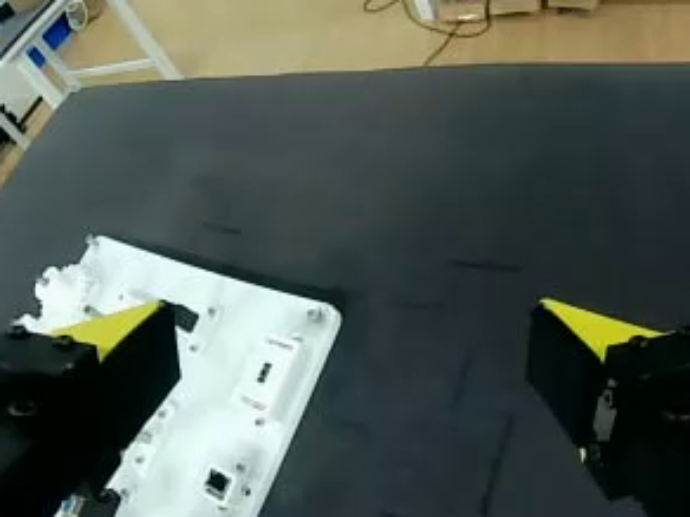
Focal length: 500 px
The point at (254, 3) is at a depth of 207.3 centimeters.
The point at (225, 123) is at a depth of 48.9 centimeters.
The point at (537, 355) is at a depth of 11.0 centimeters.
